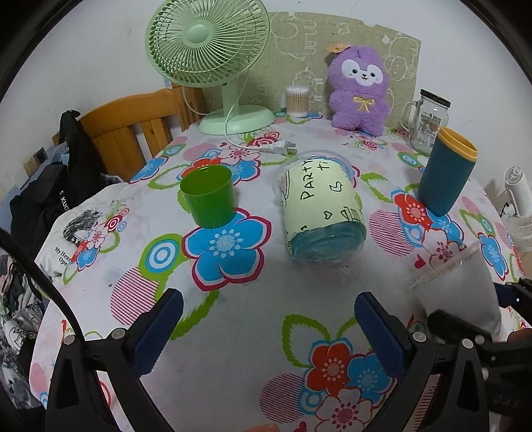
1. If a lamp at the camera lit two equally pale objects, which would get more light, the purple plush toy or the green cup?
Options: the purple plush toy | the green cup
the green cup
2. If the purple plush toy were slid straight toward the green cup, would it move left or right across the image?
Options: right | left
left
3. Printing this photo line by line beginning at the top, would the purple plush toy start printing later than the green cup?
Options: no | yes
no
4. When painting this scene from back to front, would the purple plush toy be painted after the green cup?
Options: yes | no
no
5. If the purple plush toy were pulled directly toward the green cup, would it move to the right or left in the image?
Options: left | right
left
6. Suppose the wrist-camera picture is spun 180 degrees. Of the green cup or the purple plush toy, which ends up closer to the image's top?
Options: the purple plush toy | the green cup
the green cup
